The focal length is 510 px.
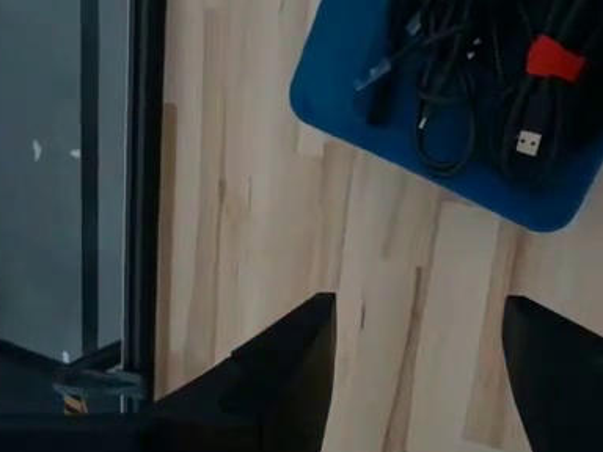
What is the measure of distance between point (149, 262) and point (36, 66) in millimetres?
1616

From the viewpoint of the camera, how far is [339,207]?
0.39 m

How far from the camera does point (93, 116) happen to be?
5.677 ft

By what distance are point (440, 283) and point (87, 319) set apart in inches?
68.85

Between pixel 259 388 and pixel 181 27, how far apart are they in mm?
427

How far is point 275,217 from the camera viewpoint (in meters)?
0.42

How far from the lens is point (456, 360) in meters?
0.36

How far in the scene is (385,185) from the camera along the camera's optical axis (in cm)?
37.3

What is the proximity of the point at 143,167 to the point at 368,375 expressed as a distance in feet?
0.85

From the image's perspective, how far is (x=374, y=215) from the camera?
0.38 m

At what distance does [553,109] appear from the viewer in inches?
10.18

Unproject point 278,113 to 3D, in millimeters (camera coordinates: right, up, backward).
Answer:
(-16, 88, -408)

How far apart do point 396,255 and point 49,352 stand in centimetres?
194.7

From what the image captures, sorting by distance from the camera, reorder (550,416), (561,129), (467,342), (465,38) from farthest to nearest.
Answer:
1. (467,342)
2. (465,38)
3. (561,129)
4. (550,416)

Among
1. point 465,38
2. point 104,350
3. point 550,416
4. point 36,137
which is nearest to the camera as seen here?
point 550,416

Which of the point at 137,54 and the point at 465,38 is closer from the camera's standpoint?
the point at 465,38

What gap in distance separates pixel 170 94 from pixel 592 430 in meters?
0.44

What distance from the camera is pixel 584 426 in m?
0.07

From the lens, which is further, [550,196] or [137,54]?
[137,54]

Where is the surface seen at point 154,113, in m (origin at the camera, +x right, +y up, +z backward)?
(-0.123, 0.096, -0.459)

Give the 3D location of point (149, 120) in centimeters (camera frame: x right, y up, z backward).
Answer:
(-12.6, 9.0, -45.8)

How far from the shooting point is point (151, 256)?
1.594ft
